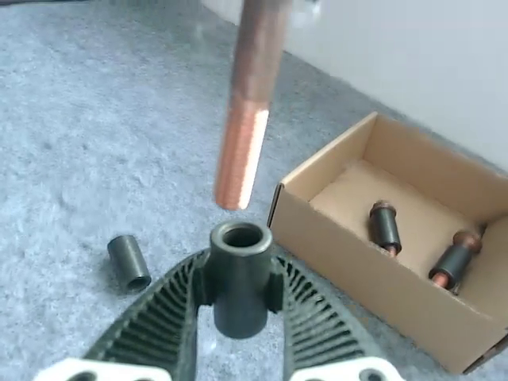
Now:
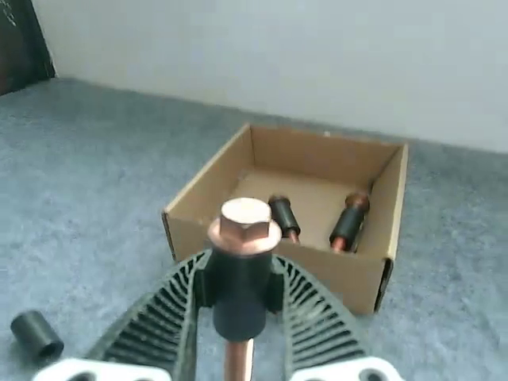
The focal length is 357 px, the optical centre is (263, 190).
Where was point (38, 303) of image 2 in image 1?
[132, 228]
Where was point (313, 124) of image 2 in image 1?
[433, 131]
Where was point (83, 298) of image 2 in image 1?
[174, 238]
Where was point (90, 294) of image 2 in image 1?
[180, 236]
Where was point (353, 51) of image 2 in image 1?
out of view
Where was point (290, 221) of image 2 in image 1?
[394, 236]
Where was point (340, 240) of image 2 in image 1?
[443, 276]
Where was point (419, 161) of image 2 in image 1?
out of view
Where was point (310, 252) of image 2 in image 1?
[423, 290]
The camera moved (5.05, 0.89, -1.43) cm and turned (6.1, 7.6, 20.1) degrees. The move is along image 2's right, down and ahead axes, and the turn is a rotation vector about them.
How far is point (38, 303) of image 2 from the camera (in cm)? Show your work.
In image 1: (132, 228)
Lens distortion: small
Without the rotation = (132, 228) rotated by (-6.1, -7.6, -20.1) degrees = (102, 325)
Shift in x = 102 - 38 = 64 px
Pixels from centre = 102 - 263 = -161 px
Depth = (focal length * move right - pixels from centre * move ahead) / shift = (357 * 5.05 - (-161) * (-1.43)) / 64 = (1802.85 - 230.23) / 64 = 1572.62 / 64 = 24.6 cm
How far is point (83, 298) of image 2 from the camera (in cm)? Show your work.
In image 1: (174, 238)
Lens distortion: small
Without the rotation = (174, 238) rotated by (-6.1, -7.6, -20.1) degrees = (150, 318)
Shift in x = 150 - 83 = 67 px
Pixels from centre = 150 - 263 = -113 px
Depth = (focal length * move right - pixels from centre * move ahead) / shift = (357 * 5.05 - (-113) * (-1.43)) / 67 = (1802.85 - 161.59) / 67 = 1641.26 / 67 = 24.5 cm
